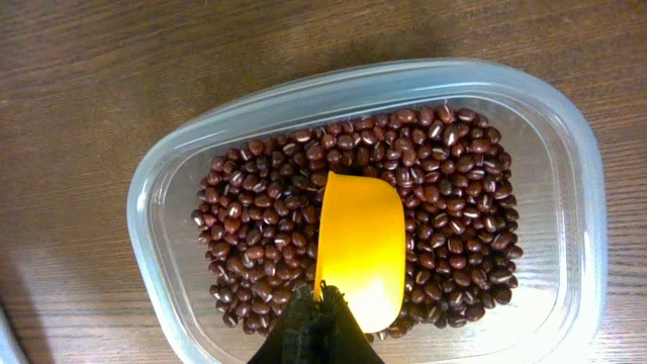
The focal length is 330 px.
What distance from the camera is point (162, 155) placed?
11.4 cm

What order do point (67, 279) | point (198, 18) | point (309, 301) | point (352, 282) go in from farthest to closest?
point (67, 279), point (198, 18), point (352, 282), point (309, 301)

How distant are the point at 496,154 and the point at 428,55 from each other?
6.1cm

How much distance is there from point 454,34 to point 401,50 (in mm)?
25

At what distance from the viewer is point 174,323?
5.20 inches

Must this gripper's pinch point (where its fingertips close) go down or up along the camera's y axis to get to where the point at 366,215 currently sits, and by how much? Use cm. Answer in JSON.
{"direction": "up", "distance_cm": 2.2}

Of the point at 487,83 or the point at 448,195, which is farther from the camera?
the point at 448,195

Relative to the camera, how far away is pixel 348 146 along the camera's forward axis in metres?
0.135

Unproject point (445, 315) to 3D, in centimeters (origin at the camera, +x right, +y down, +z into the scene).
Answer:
(5.4, 5.8, 14.0)

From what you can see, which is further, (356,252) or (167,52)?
(167,52)

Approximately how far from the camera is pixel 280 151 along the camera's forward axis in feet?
0.465

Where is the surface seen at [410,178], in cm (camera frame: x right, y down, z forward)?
(3.7, -0.1, 13.5)

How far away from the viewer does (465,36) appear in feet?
0.508

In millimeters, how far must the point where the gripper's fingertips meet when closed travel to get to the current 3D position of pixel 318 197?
51

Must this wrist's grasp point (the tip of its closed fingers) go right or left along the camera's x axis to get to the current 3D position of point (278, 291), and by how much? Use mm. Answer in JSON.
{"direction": "left", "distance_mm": 18}

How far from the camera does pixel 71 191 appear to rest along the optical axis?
21.5 cm

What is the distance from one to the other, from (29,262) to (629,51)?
0.378m

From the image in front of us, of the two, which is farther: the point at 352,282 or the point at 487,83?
the point at 352,282

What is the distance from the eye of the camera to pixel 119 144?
0.201 m

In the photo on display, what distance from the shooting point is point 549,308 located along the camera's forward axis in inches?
7.01

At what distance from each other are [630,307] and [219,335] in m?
0.239

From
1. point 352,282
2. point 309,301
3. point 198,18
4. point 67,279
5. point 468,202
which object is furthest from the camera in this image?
point 67,279

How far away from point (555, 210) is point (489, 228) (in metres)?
0.062

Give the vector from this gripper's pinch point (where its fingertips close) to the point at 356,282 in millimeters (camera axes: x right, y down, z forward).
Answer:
(12, 0, 17)

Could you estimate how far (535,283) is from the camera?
0.176 meters

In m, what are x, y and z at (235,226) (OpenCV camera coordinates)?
(-0.037, 0.020, 0.144)

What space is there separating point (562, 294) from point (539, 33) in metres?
0.135
